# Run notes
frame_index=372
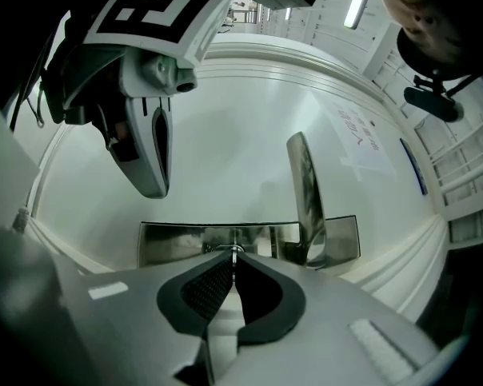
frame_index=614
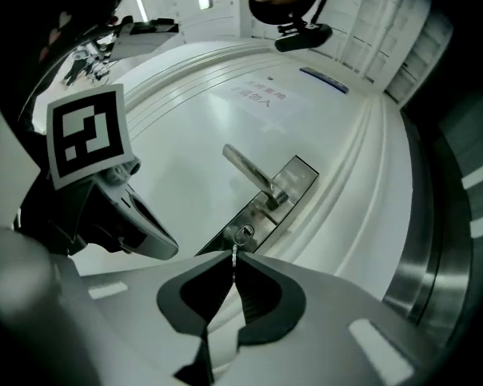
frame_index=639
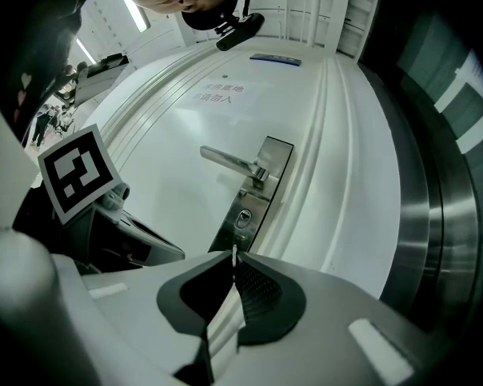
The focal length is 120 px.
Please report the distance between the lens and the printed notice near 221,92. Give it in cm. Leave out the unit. 37.7
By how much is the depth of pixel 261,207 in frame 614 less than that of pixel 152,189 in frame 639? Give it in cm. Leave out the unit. 7.0
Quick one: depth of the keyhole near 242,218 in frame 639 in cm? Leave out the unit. 22.6
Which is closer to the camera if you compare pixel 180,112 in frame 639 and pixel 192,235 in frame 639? pixel 192,235 in frame 639
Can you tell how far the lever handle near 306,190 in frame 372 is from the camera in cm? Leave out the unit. 10.3
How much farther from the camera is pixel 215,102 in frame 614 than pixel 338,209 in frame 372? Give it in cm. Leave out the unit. 18.3
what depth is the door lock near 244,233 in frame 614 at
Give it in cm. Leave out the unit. 20.3
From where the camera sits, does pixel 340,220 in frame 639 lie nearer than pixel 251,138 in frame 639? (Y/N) Y
